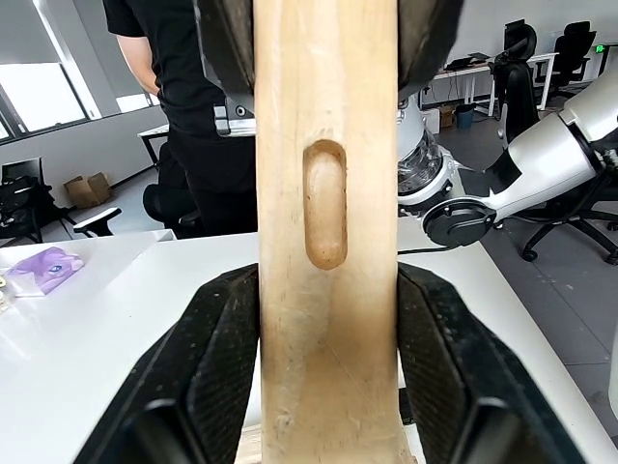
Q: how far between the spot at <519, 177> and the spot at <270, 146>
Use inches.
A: The distance is about 11.1 inches.
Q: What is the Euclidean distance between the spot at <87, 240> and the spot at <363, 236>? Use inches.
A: Close to 42.1 inches.
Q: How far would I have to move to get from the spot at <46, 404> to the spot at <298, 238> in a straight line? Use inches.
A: They're about 21.2 inches apart.
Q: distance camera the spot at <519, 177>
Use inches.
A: Close to 10.7 inches.
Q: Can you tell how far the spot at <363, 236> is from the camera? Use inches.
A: 3.1 inches, roughly.
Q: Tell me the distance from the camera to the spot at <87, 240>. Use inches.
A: Estimated at 34.7 inches.
